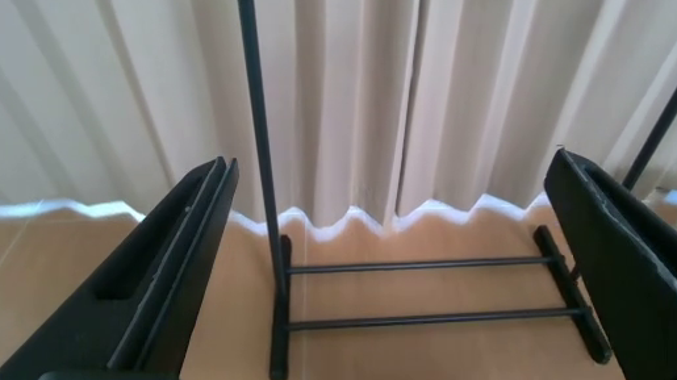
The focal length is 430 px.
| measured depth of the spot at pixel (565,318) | 1104 millimeters. |
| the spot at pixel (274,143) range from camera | 1180 millimeters. |
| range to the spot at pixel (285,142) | 1188 millimeters. |
